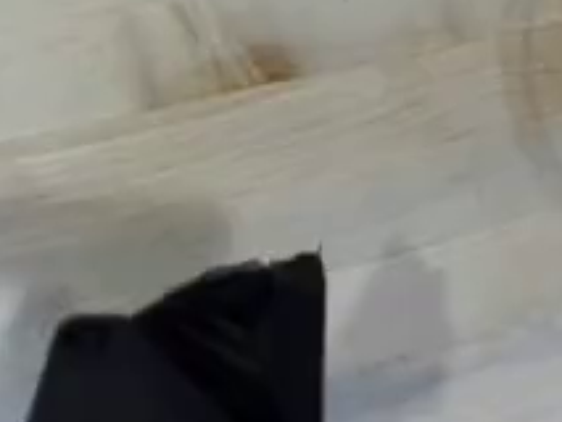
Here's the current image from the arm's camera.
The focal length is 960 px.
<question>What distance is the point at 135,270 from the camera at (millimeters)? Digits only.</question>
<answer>420</answer>
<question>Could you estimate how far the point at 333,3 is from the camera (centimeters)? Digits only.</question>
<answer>45.2</answer>
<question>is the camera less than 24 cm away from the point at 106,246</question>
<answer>no</answer>
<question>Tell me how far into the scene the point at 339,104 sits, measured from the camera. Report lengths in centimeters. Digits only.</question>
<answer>44.9</answer>
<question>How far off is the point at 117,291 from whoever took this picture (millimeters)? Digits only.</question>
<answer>418</answer>
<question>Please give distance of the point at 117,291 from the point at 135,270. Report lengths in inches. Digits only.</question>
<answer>0.5</answer>
